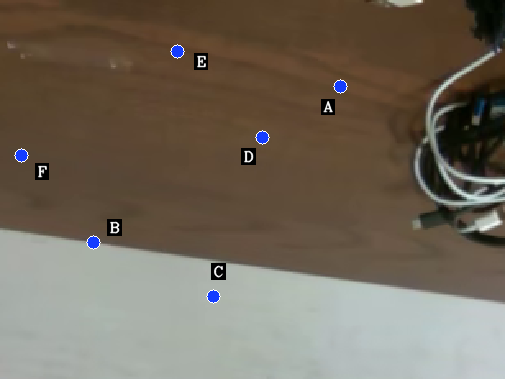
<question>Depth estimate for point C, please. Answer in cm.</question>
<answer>60.6 centimeters</answer>
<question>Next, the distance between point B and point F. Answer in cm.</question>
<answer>17.8 centimeters</answer>
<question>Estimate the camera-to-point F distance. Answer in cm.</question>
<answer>45.0 centimeters</answer>
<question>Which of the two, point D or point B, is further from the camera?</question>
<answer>point B</answer>
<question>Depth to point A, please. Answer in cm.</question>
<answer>36.3 centimeters</answer>
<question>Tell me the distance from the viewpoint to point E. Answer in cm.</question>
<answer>33.8 centimeters</answer>
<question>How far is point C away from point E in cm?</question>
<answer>34.2 centimeters</answer>
